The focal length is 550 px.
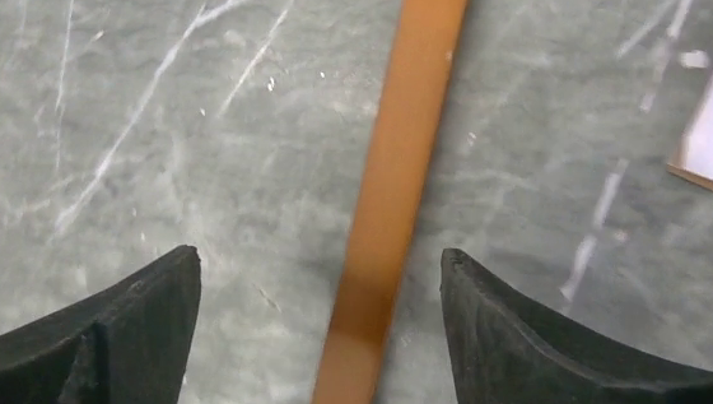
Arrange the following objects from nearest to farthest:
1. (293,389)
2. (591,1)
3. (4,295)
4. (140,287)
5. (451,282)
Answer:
(140,287)
(451,282)
(591,1)
(293,389)
(4,295)

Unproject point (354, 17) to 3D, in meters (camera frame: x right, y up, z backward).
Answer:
(-0.001, 0.066, -0.197)

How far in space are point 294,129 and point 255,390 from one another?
0.103 m

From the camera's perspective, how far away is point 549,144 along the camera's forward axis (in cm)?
18.8

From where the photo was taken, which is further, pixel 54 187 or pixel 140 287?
pixel 54 187

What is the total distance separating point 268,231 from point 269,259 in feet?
0.035

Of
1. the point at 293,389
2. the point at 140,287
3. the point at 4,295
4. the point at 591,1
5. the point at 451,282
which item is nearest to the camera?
the point at 140,287

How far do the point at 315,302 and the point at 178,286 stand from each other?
3.44 inches

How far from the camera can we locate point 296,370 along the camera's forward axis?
0.698 ft

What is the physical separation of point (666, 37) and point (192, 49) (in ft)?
0.546

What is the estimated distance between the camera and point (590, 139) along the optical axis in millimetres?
185

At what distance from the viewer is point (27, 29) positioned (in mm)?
225

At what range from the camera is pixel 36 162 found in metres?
0.229

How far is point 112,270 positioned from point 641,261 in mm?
199

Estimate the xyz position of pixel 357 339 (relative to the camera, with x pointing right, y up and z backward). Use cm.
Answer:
(0.0, -4.8, -19.5)

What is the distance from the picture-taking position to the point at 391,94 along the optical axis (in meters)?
0.182

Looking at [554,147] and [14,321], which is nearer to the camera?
[554,147]

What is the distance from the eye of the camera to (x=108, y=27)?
21.7cm

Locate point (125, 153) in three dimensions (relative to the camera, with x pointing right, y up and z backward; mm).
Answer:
(-94, 20, -220)

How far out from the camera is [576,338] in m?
0.086

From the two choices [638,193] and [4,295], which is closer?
[638,193]

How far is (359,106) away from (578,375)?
146 millimetres

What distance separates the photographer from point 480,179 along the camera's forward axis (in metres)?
0.193
